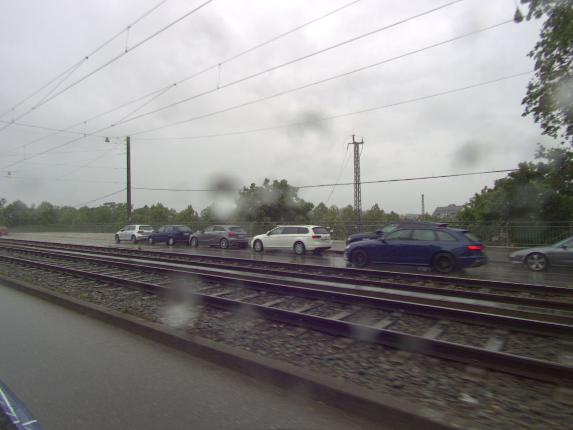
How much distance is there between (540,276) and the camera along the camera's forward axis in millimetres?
11792

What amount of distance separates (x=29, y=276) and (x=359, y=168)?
3644 cm

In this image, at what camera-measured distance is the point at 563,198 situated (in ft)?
62.8

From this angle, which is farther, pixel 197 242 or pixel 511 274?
pixel 197 242

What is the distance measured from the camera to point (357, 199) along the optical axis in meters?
41.4

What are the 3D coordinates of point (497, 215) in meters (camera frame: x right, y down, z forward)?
(11.21, 0.00, 19.12)

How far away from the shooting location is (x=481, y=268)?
1032 centimetres

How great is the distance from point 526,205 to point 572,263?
28.7ft

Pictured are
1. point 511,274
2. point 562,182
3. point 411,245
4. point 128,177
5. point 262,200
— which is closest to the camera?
point 511,274

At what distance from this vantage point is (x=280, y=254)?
18601mm

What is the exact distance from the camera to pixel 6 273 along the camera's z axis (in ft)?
31.3

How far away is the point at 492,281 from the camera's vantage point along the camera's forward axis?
836 centimetres

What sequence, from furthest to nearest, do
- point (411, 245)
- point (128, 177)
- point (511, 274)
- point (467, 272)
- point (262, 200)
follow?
1. point (128, 177)
2. point (262, 200)
3. point (411, 245)
4. point (467, 272)
5. point (511, 274)

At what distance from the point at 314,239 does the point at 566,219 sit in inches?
517

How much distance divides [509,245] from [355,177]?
32.3 m

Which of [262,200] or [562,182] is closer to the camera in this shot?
[562,182]

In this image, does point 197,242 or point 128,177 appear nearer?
point 197,242

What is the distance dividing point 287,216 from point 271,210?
7.64ft

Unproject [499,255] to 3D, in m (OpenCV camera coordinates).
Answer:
(5.98, 1.10, 10.08)

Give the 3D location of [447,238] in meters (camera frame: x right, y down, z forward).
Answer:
(4.94, 0.71, 11.03)

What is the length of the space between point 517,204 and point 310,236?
11558mm

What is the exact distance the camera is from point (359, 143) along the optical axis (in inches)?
1652

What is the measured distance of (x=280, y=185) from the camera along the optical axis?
35677 millimetres
